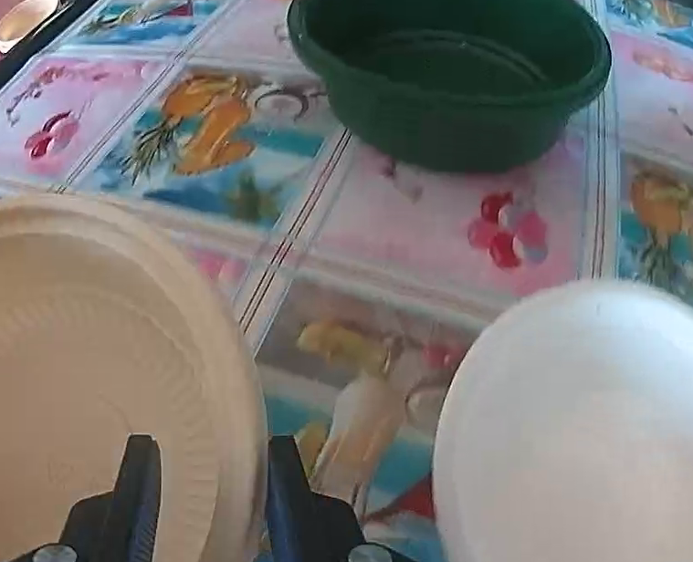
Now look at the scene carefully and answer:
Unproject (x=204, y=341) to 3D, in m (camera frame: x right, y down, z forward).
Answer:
(-0.031, 0.013, 0.121)

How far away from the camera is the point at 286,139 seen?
0.308m

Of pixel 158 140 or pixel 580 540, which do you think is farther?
pixel 158 140

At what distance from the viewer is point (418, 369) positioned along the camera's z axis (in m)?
0.224

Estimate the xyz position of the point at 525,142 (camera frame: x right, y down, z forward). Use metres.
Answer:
(0.089, -0.066, 0.258)

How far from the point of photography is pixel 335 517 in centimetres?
9.1

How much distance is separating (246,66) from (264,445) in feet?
1.007

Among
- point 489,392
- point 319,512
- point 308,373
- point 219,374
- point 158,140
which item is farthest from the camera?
point 158,140

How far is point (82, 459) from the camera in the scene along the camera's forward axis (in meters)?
0.148

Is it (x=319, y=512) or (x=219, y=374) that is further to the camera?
(x=219, y=374)

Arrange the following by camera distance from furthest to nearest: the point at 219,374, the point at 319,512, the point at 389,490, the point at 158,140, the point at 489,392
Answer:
the point at 158,140 > the point at 389,490 > the point at 489,392 > the point at 219,374 > the point at 319,512

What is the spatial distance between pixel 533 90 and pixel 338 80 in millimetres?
149

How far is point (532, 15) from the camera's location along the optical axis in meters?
0.312

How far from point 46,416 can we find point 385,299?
0.147 m

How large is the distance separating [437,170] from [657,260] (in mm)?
123

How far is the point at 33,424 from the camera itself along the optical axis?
15.0cm

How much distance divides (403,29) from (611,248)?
0.195 m

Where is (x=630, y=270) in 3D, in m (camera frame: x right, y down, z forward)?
(0.140, -0.006, 0.250)

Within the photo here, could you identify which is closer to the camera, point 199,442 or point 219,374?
point 219,374

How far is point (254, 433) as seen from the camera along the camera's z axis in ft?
0.362

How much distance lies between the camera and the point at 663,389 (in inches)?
7.43

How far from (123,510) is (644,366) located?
18.5cm

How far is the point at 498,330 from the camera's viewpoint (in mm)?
182
